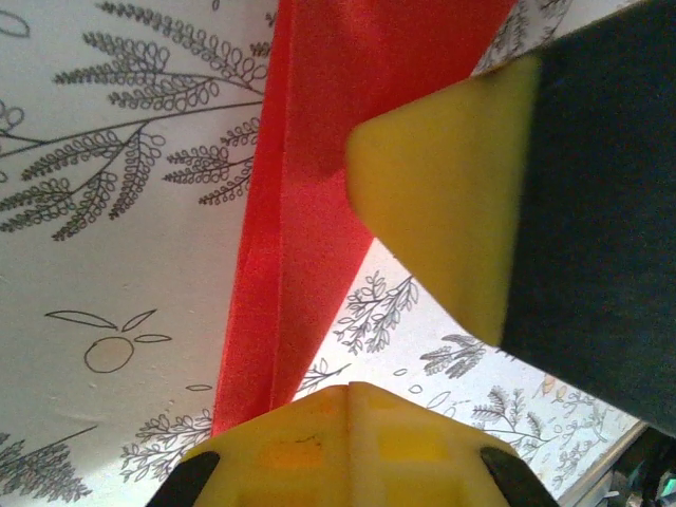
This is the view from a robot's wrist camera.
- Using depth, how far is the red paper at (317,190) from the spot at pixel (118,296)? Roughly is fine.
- 2 inches
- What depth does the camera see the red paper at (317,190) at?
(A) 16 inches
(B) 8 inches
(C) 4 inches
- (C) 4 inches
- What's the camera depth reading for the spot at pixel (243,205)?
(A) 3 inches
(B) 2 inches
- (A) 3 inches
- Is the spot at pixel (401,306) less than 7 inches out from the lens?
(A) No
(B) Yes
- (B) Yes
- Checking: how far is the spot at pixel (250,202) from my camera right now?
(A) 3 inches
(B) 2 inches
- (A) 3 inches
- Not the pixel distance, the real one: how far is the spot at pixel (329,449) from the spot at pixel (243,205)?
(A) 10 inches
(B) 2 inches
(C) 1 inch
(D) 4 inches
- (B) 2 inches
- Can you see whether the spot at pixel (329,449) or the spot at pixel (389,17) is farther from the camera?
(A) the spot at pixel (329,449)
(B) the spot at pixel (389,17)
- (B) the spot at pixel (389,17)
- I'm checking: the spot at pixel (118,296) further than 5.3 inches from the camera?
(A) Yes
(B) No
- (B) No
